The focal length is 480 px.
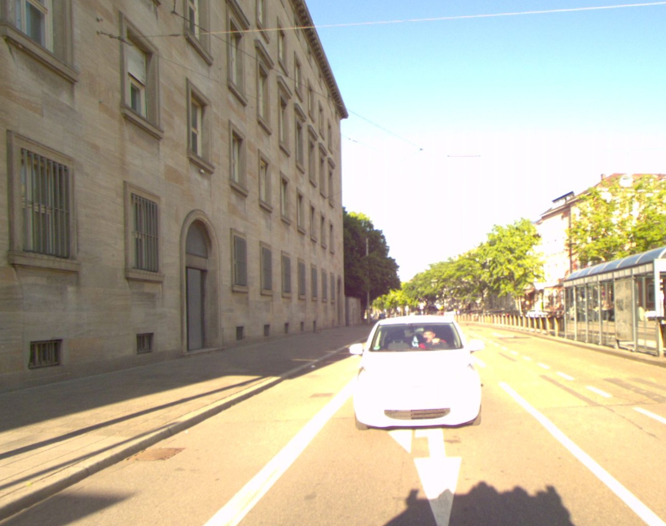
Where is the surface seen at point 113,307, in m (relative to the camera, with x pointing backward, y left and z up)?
(-12.69, 5.06, -1.13)

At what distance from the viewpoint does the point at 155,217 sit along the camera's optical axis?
48.0 feet

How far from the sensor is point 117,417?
8.06 m

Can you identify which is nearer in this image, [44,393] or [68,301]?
[44,393]

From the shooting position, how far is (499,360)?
47.1 feet

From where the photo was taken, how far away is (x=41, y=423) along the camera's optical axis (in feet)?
25.4

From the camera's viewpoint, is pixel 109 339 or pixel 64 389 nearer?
pixel 64 389

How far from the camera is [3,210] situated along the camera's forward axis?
10.0m

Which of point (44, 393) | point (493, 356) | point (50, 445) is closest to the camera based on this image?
point (50, 445)

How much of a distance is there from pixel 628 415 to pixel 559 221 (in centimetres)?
6511

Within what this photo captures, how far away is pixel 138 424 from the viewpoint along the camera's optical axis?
757 centimetres

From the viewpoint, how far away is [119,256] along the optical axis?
13035mm

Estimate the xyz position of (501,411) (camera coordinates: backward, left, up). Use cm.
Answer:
(-718, -271, -238)

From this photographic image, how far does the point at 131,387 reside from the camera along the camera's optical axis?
35.8 ft

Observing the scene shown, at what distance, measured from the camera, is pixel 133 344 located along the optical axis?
13283mm

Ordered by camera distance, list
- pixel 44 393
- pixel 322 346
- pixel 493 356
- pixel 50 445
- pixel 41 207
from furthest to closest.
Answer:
pixel 322 346 > pixel 493 356 > pixel 41 207 > pixel 44 393 > pixel 50 445

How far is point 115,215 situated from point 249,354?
691cm

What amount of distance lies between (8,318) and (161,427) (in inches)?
168

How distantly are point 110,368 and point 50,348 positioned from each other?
1.70 metres

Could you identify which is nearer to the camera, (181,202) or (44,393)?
(44,393)

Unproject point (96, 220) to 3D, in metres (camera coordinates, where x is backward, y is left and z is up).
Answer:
(-12.37, 5.18, 0.87)

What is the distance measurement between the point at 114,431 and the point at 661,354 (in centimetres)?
1199

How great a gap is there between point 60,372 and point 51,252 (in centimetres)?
245
